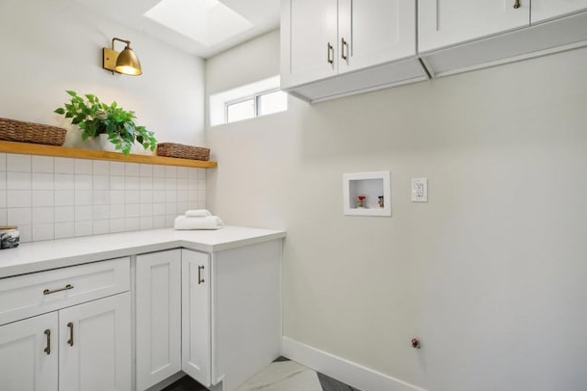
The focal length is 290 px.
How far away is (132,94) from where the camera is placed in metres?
2.19

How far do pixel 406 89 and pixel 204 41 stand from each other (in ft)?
5.56

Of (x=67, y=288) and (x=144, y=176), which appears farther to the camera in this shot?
(x=144, y=176)

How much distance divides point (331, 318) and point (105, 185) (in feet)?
5.89

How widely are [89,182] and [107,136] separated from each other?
34cm

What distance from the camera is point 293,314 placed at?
79.6 inches

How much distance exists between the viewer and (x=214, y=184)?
257 cm

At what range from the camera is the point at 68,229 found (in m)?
1.87

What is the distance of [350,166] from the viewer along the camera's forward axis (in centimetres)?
176

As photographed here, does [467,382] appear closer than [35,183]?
Yes

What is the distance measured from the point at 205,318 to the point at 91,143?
1.39 m

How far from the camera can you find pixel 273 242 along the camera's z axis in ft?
6.63

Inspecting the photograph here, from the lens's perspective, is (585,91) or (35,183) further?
(35,183)

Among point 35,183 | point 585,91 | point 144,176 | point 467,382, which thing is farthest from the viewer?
point 144,176

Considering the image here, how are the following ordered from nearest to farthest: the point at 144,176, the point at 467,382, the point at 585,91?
the point at 585,91 < the point at 467,382 < the point at 144,176

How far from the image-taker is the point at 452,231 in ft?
4.68

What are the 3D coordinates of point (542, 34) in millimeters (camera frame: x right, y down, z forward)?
(960, -622, 1092)

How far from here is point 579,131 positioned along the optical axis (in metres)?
1.16

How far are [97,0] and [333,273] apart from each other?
2.33 meters

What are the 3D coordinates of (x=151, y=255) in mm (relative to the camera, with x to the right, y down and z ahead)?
(-803, 340, 1643)

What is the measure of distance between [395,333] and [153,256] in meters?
1.43

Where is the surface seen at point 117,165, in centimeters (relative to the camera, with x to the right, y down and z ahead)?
(-127, -22, 210)

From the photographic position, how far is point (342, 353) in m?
1.80
